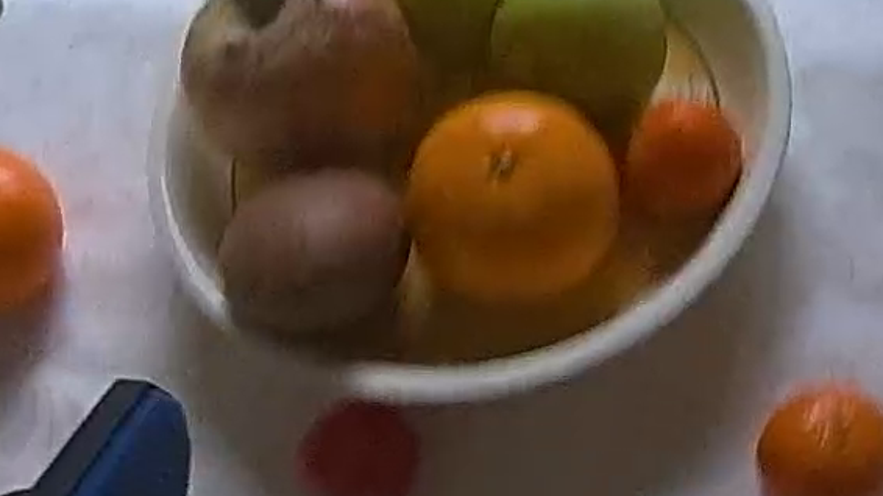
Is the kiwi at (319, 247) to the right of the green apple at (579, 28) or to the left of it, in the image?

left

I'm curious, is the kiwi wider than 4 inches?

nope

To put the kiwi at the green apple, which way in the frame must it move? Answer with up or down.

up

